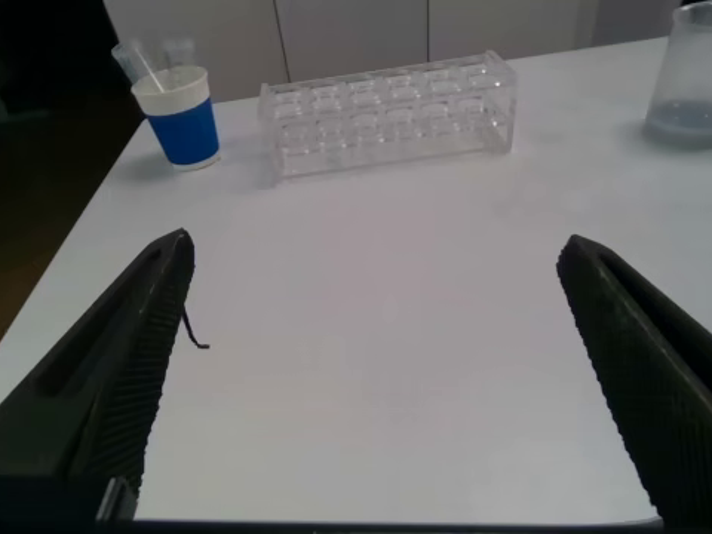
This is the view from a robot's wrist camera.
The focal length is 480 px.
Input: Is the point at (x=71, y=162) farther from the camera than the point at (x=570, y=66)? Return a boolean.
Output: true
Input: How far away from the viewer does the point at (x=690, y=499) sit?
Output: roughly 3 in
Input: In the actual world, the point at (x=131, y=238) is how far from the point at (x=570, y=66)?
Output: roughly 22 in
Input: Along the viewing direction, how far away is the point at (x=616, y=117)?
Output: roughly 20 in
Input: How far away does the point at (x=497, y=453) sit from the point where this was shot?
Output: roughly 10 in
Input: Distance of the point at (x=71, y=162) relative to the point at (x=359, y=260)?
Output: roughly 101 in
